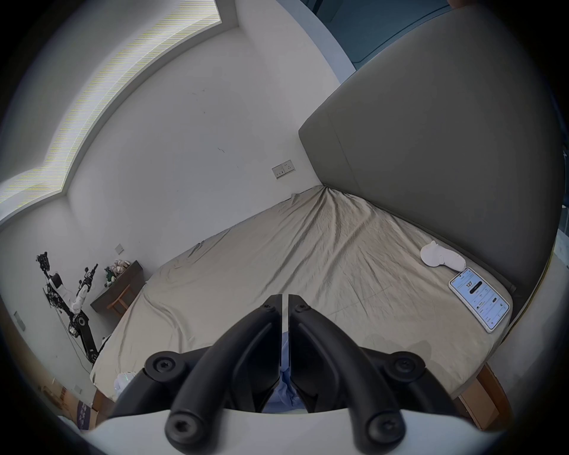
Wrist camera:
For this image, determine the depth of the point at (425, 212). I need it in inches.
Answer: 14.3
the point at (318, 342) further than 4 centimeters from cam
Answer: Yes
